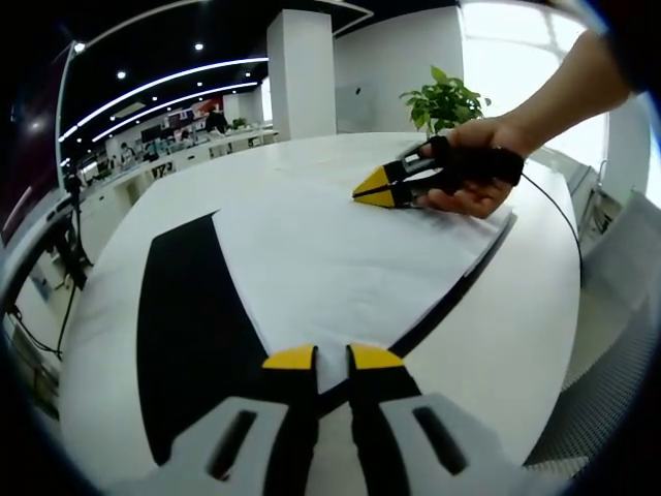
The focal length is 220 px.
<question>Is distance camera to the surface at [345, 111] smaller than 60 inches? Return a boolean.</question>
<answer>False</answer>
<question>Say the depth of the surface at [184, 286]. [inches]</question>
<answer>6.8 inches</answer>
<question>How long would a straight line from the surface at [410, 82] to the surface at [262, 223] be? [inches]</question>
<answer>120.7 inches</answer>
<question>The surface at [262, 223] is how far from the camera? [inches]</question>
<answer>10.1 inches</answer>
